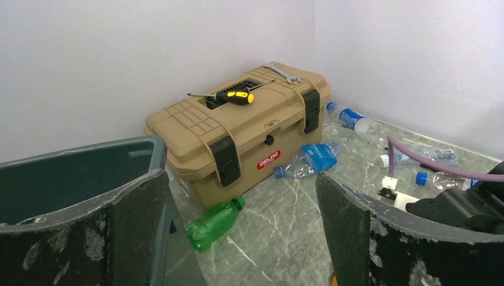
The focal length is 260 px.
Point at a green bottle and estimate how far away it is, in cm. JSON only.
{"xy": [213, 223], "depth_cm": 55.0}
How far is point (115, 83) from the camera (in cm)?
56.5
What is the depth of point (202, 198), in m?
0.566
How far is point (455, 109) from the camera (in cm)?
69.0
